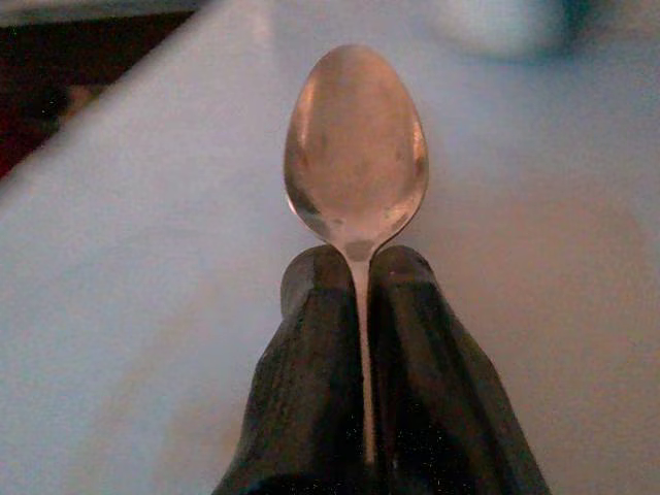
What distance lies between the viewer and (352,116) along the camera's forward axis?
0.117 meters

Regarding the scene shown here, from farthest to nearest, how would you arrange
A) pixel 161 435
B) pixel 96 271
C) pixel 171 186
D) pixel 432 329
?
pixel 171 186, pixel 96 271, pixel 161 435, pixel 432 329

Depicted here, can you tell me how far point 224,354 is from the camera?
0.114m

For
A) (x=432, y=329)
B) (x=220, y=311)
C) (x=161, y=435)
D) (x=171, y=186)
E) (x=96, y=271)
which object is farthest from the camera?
(x=171, y=186)

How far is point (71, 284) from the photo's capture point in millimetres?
145

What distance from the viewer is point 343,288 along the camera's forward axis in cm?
7.7

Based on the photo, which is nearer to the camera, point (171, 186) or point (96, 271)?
point (96, 271)

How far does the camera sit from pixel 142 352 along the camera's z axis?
0.389 feet

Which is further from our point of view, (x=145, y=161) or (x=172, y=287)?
(x=145, y=161)

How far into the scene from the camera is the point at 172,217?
0.164 metres

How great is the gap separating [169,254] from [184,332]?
0.124 ft

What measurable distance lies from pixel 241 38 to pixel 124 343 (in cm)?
24.7

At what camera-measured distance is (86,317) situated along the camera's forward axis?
0.435 feet

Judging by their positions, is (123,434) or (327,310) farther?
(123,434)

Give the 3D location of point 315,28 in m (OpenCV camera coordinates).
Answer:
(-0.011, -0.149, 0.291)

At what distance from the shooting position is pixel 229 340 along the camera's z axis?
117mm

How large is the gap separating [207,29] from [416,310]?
32.0 centimetres

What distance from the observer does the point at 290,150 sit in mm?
121

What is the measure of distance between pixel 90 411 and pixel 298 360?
79mm

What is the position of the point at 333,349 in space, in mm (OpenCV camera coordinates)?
(0, 17, 64)

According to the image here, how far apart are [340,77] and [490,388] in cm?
9.0

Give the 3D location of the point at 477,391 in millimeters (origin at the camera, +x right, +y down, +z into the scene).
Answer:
(21, 22, 60)

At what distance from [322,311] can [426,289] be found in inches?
0.77
